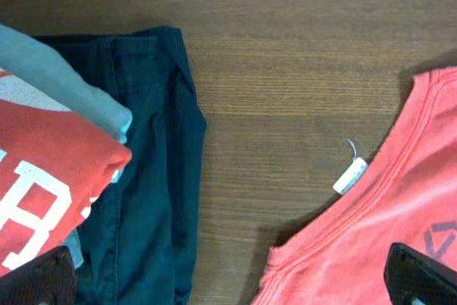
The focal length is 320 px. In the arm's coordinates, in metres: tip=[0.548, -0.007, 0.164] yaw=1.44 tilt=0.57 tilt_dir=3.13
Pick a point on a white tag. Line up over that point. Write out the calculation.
White tag: at (351, 176)
Spot straight below the gripper: (247, 212)
Gap right in the image ~ 0.085 m
Gap up in the image ~ 0.030 m
Image right, in the arm's axes = (cos(yaw), sin(yaw)) = (cos(1.44), sin(1.44)) = (0.130, 0.991)
Image up, in the arm's axes = (-sin(yaw), cos(yaw)) = (-0.991, 0.130)
Move = gap right * image right + gap up * image up = 0.085 * (0.130, 0.991) + 0.030 * (-0.991, 0.130) = (-0.019, 0.088) m
Target = tip + move = (0.548, -0.007) + (-0.019, 0.088) = (0.529, 0.081) m
Length of the move = sqrt((-0.019)**2 + 0.088**2) = 0.090 m
Already lined up (within 0.02 m)? 0.090 >= 0.02, so no
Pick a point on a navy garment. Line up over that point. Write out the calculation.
Navy garment: at (137, 231)
Spot straight below the gripper: (247, 212)
Gap right in the image ~ -0.077 m
Gap up in the image ~ -0.011 m
Image right, in the arm's axes = (cos(yaw), sin(yaw)) = (cos(1.44), sin(1.44)) = (0.130, 0.991)
Image up, in the arm's axes = (-sin(yaw), cos(yaw)) = (-0.991, 0.130)
Move = gap right * image right + gap up * image up = -0.077 * (0.130, 0.991) + (-0.011) * (-0.991, 0.130) = (0.001, -0.078) m
Target = tip + move = (0.548, -0.007) + (0.001, -0.078) = (0.549, -0.085) m
Length of the move = sqrt(0.001**2 + (-0.078)**2) = 0.078 m
Already lined up (within 0.02 m)? 0.078 >= 0.02, so no
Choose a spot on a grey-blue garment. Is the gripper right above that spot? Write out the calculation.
Grey-blue garment: at (24, 56)
Spot straight below the gripper: (247, 212)
Gap right in the image ~ -0.144 m
Gap up in the image ~ 0.105 m
Image right, in the arm's axes = (cos(yaw), sin(yaw)) = (cos(1.44), sin(1.44)) = (0.130, 0.991)
Image up, in the arm's axes = (-sin(yaw), cos(yaw)) = (-0.991, 0.130)
Move = gap right * image right + gap up * image up = -0.144 * (0.130, 0.991) + 0.105 * (-0.991, 0.130) = (-0.123, -0.129) m
Target = tip + move = (0.548, -0.007) + (-0.123, -0.129) = (0.425, -0.136) m
Length of the move = sqrt((-0.123)**2 + (-0.129)**2) = 0.178 m
Lined up (within 0.02 m)? 0.178 >= 0.02, so no
